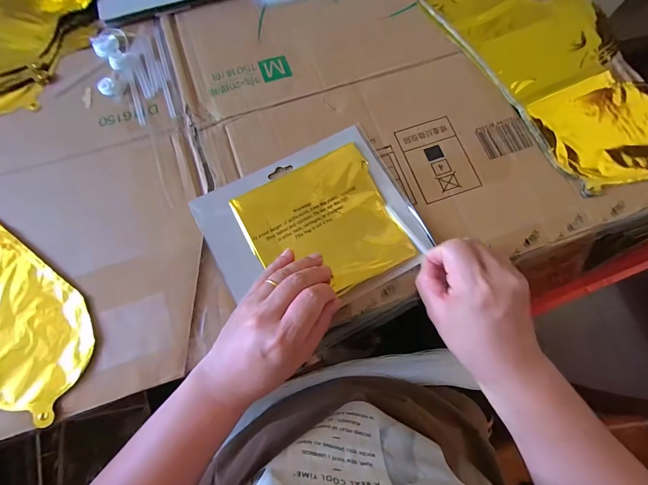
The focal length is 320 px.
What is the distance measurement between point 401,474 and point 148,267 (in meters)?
0.29

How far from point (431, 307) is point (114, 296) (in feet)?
0.94

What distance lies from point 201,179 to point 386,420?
1.038 ft

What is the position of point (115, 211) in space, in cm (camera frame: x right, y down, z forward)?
(-21.1, -3.1, 32.2)

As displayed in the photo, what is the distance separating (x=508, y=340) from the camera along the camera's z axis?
224 millimetres

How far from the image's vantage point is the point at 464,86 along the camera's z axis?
371 mm

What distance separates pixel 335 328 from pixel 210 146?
0.767 ft

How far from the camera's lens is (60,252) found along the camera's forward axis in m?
0.31

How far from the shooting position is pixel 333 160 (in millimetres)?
337

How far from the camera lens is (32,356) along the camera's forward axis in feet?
0.93

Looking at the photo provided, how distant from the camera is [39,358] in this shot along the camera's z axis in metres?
0.28

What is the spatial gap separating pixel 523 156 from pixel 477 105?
78mm

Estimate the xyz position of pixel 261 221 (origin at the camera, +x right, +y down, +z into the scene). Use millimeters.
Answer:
(-63, -21, 319)

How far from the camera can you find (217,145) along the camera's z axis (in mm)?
347

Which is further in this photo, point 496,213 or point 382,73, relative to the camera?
point 382,73

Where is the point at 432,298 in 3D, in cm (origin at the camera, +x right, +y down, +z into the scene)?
(9.0, 4.7, 26.5)

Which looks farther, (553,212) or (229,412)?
(553,212)

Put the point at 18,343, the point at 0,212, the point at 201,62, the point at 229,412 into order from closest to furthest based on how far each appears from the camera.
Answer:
the point at 229,412
the point at 18,343
the point at 0,212
the point at 201,62

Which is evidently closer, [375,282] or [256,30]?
[375,282]

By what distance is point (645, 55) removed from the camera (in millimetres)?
1554

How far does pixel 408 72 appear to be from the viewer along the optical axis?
371 millimetres

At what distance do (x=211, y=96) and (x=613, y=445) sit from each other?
0.49 m

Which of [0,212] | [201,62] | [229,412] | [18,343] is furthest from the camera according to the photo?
[201,62]
